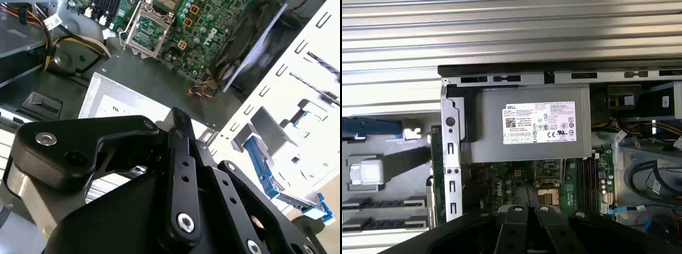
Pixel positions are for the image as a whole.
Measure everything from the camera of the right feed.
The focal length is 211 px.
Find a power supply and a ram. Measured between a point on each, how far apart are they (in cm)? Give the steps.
Power supply: at (529, 127), depth ~ 22.3 cm
Ram: at (593, 185), depth ~ 36.3 cm
Offset in the image plane ~ 15.9 cm
Depth offset = 36.3 - 22.3 = 14.0 cm
Distance = sqrt(offset in the image plane**2 + depth offset**2) = sqrt(15.9**2 + 14.0**2) = 21.2 cm
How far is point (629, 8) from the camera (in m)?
0.370
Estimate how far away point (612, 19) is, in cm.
37.2
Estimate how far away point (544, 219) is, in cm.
10.0
